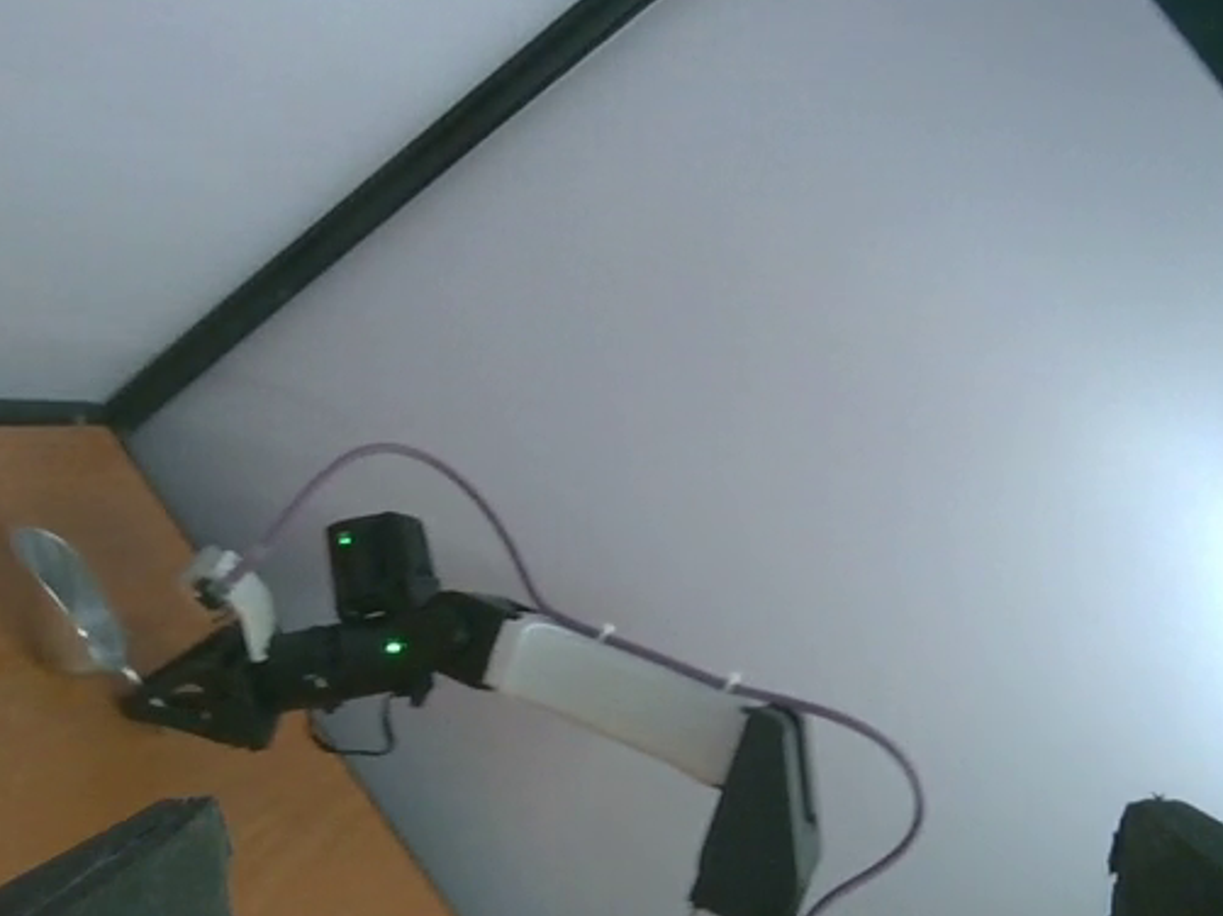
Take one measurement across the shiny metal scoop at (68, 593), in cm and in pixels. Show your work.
Physical size ≈ 9.9 cm
Edge pixels: (53, 534), (90, 673)
Apparent size = √((90 - 53)² + (673 - 534)²) = 144 px
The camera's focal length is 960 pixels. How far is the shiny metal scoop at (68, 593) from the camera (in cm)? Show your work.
Depth = focal length · physical size / apparent size = 960 · 9.9 / 144 = 66.0 cm
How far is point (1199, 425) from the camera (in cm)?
80.5
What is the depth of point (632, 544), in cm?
88.0
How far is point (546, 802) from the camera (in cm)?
91.0
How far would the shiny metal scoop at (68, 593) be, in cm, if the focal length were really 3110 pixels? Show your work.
Depth = focal length · physical size / apparent size = 3110 · 9.9 / 144 = 213.8 cm
